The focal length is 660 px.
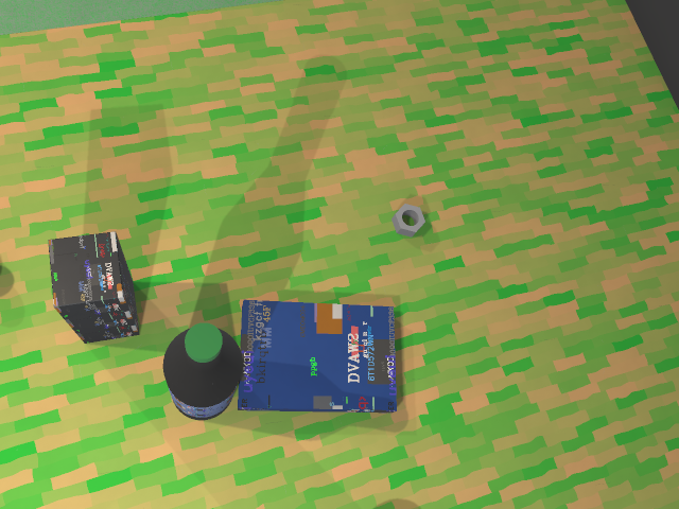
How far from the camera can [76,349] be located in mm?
802

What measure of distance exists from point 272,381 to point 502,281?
36.0 cm

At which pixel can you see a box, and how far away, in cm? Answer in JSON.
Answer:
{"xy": [93, 286], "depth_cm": 64.9}

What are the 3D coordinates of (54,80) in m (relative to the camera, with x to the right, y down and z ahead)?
(-0.390, -0.239, 0.908)

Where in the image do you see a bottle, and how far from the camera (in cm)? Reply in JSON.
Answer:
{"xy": [203, 370], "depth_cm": 58.3}

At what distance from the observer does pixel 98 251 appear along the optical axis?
66.1cm

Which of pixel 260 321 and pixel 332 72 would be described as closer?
pixel 260 321

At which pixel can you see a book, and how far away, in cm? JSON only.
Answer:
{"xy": [317, 357], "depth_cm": 83.2}

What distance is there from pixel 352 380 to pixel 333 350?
0.145 feet

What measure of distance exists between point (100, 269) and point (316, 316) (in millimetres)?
290

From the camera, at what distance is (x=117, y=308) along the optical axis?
0.685 m

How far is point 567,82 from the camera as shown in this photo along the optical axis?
42.55 inches

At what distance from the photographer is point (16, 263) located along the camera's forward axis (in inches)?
32.31

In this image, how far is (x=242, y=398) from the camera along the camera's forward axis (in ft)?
2.620

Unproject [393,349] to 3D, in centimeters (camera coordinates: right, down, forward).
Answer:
(6.9, 12.2, 85.5)

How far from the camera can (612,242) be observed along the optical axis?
3.279ft

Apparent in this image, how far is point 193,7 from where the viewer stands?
192.7cm

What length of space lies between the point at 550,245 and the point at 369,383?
35.4 centimetres

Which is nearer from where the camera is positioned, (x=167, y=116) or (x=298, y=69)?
(x=167, y=116)

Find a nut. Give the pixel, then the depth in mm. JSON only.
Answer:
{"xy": [413, 214], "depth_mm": 938}
